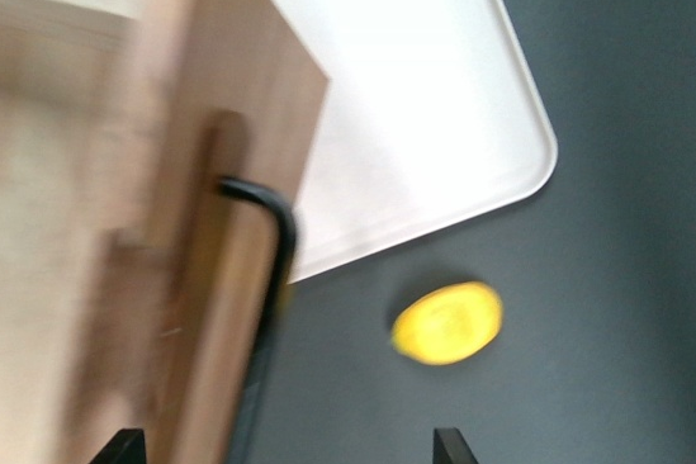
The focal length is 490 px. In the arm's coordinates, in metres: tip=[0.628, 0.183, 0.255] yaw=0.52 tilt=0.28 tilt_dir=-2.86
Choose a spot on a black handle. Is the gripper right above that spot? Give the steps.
Black handle: pixel (277, 273)
Spot straight below the gripper: (393, 310)
Offset right in the picture ≈ -0.006 m
Offset up in the picture ≈ 0.052 m
Picture right, in the arm's axes = (cos(yaw), sin(yaw)) = (cos(0.52), sin(0.52)) = (0.868, 0.497)
Picture up, in the arm's axes = (-sin(yaw), cos(yaw)) = (-0.497, 0.868)
Move = offset right × picture right + offset up × picture up = -0.006 × (0.868, 0.497) + 0.052 × (-0.497, 0.868) = (-0.031, 0.042) m
Goal = tip + move = (0.628, 0.183) + (-0.031, 0.042) = (0.597, 0.225) m
Length of the move = √((-0.031)² + 0.042²) = 0.052 m
Lined up (within 0.02 m)? 0.052 ≥ 0.02, so no
